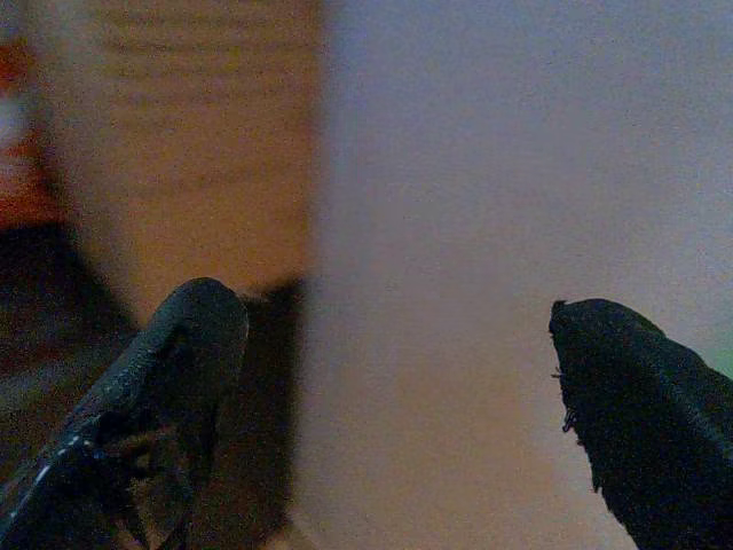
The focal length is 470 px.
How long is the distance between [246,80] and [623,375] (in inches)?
11.96

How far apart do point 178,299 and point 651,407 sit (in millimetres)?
82

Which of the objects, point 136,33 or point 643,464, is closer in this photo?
point 643,464

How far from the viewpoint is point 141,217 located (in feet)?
1.02

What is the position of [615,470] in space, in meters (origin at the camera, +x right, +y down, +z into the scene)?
(0.043, 0.034, 0.077)

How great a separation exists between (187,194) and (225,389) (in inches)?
10.69

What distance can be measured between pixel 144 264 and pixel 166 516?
0.30 m

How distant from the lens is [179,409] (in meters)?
0.07

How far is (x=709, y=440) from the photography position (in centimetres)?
6.0

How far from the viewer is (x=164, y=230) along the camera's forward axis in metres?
0.33

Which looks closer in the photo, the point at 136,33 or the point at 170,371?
the point at 170,371

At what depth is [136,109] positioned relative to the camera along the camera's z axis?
10.89 inches

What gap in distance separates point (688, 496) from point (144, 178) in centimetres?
31.6

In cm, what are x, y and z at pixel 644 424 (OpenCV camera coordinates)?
(4.5, 2.4, 7.2)

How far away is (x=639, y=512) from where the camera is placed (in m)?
0.07

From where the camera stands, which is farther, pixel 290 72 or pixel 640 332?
pixel 290 72

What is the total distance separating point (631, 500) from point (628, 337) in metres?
0.03

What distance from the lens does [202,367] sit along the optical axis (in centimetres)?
7.6

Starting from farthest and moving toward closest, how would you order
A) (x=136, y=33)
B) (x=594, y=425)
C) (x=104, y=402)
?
1. (x=136, y=33)
2. (x=594, y=425)
3. (x=104, y=402)

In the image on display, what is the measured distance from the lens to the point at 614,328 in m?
0.08

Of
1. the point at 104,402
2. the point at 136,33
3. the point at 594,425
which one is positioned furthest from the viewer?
the point at 136,33

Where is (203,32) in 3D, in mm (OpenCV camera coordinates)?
(-97, -145, 279)

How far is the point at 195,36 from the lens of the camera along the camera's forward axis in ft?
0.91
